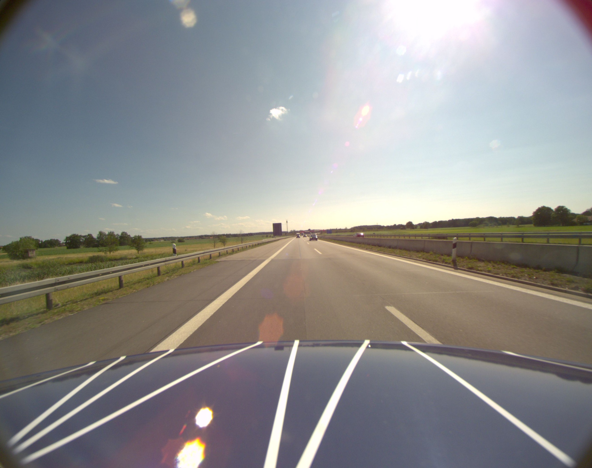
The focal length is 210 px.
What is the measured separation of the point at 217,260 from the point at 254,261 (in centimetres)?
317

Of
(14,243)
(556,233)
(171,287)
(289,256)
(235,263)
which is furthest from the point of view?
(14,243)

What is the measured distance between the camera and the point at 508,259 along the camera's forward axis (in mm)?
7683

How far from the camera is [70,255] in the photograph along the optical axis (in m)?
59.5

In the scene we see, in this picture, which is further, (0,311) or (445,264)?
(445,264)

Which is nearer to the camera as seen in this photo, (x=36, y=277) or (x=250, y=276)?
(x=250, y=276)

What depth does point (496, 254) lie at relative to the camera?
8183 millimetres

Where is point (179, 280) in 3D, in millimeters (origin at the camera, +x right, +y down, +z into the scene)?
(-4610, 1715, 8150)

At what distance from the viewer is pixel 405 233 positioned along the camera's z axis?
41.4 metres

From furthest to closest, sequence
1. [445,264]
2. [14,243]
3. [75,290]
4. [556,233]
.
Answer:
[14,243] > [556,233] > [445,264] > [75,290]

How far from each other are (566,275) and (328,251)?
1401cm

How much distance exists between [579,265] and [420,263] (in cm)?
524

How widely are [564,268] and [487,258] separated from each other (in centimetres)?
249

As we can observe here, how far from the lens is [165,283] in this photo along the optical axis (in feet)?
25.9

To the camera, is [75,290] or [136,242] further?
[136,242]

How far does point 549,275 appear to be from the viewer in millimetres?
6254

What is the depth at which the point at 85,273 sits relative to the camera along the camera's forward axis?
23537 millimetres

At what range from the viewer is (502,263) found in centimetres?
783

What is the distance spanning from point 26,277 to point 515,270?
3673cm

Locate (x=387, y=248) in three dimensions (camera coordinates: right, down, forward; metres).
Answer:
(7.68, 1.01, 17.61)

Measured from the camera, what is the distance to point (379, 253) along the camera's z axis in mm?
16426

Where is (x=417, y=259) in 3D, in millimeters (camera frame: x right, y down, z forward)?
(6651, 1298, 11464)

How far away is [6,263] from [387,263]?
262 feet
